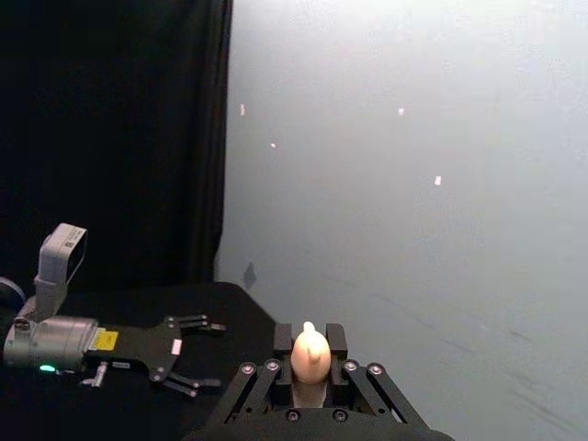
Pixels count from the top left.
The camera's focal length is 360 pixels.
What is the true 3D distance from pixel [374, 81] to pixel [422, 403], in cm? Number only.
45.4
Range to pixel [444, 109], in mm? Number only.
438
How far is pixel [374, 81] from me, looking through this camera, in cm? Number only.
53.7
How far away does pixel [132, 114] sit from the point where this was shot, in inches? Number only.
35.5
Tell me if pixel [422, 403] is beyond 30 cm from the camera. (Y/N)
Y.
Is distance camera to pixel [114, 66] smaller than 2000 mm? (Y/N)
Y.
